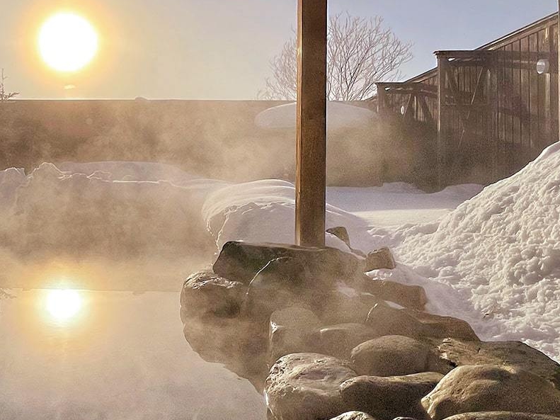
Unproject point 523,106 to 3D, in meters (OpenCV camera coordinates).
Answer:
(3.81, -1.67, 11.25)

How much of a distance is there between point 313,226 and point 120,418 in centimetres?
230

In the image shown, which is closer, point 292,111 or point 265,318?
point 265,318

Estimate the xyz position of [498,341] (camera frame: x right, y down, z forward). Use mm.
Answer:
(988, 616, 3232)

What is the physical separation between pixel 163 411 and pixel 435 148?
11182 millimetres

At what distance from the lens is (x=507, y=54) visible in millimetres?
11555

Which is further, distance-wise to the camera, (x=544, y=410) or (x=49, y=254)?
(x=49, y=254)

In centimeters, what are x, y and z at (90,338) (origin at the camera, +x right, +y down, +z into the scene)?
(-120, 81, 386)

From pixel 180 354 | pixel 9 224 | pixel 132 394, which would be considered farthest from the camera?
pixel 9 224

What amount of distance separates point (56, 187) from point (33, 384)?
7.17 metres

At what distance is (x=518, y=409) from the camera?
7.58ft

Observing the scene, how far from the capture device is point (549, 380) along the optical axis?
2.67 meters

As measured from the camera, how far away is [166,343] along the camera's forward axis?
387cm

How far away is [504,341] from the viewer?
320cm

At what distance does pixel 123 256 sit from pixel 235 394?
15.1ft

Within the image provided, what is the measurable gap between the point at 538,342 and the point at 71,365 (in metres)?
2.31

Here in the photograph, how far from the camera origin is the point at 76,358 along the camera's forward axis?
3425mm

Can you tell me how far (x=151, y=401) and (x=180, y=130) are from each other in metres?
11.8

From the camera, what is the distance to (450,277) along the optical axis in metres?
4.32

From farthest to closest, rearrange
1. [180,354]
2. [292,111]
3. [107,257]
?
[292,111], [107,257], [180,354]

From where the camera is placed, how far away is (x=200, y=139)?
14196mm

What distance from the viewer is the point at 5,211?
32.9ft

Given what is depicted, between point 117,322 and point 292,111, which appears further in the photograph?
point 292,111
